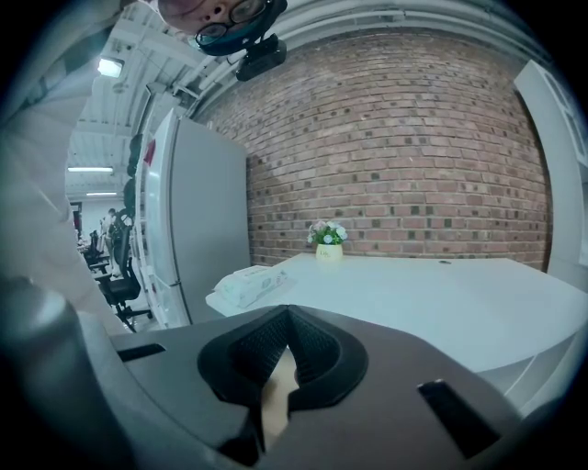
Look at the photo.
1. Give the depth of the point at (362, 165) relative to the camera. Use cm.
60.2 centimetres
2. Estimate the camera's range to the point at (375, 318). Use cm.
22.0 centimetres
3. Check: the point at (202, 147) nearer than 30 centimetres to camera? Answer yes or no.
no
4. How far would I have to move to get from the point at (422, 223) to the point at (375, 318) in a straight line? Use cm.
56.3 centimetres
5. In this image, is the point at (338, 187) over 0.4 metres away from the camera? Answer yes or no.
yes
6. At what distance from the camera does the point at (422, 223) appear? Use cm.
50.8 centimetres
